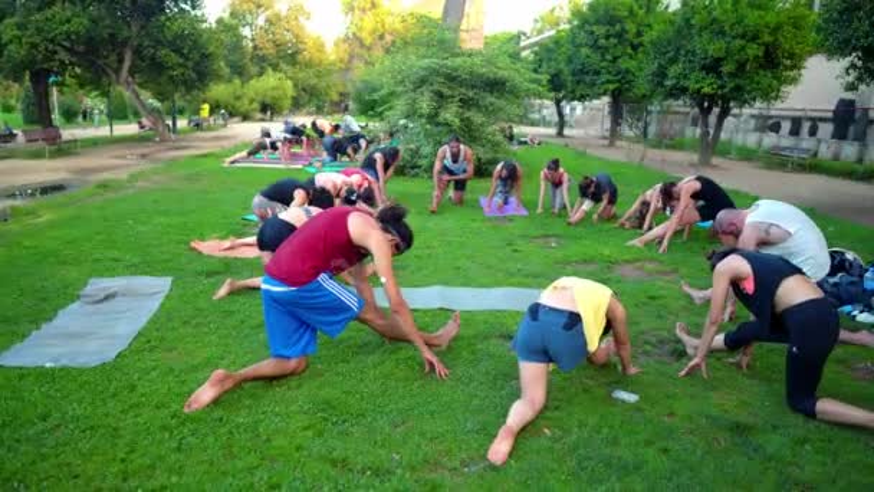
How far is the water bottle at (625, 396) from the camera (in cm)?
412.9
